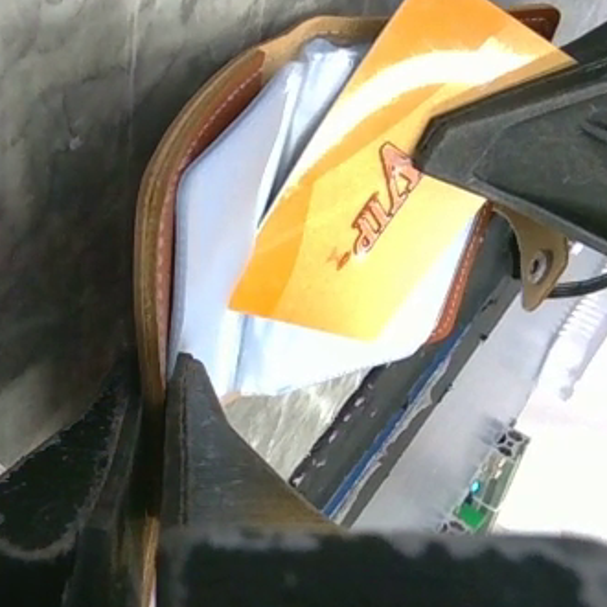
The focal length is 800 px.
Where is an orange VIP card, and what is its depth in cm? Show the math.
Position in the image: (365, 219)
Opposite edges: (300, 325), (498, 8)
Size in pixels = sqrt((498 - 300)**2 + (325 - 8)**2) = 374 px
Actual size ~ 8.2 cm
Depth = focal length * actual size / size in pixels = 800 * 8.2 / 374 = 17.5 cm
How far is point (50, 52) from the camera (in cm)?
11.6
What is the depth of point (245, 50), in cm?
15.1
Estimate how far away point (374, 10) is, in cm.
18.6
